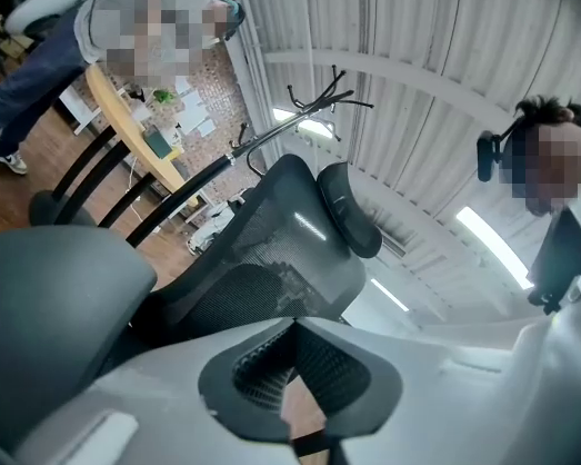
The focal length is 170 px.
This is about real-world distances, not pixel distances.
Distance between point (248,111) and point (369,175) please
The distance from point (248,111) to point (369,175) is 246 centimeters.
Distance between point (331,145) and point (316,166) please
The distance from point (331,145) to point (316,166) is 50 centimeters.
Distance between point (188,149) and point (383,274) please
The distance from point (188,149) to point (383,274) is 465 centimeters.
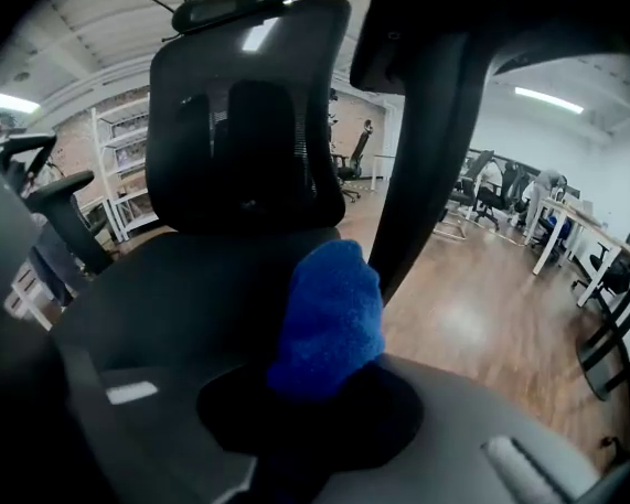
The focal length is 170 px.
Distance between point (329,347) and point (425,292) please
The distance from point (329,347) to point (425,292) is 108 centimeters.
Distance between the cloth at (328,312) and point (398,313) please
The distance from the cloth at (328,312) to point (398,313) is 87 centimeters.
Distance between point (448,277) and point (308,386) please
The distance from point (448,277) to point (308,386) is 137 centimeters.
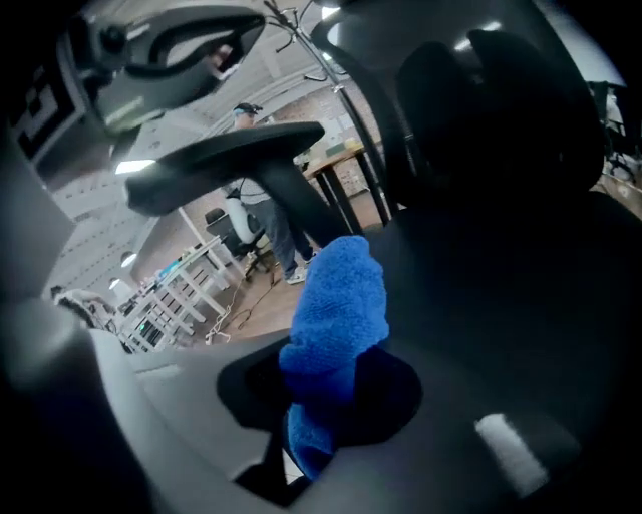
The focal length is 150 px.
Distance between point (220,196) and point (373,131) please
The distance from point (220,196) to point (373,131) is 354 centimeters.
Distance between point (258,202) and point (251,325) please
The distance from point (258,202) to point (251,325) is 102 centimeters.
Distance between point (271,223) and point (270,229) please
The distance from point (271,223) to point (270,229) is 5 centimeters.
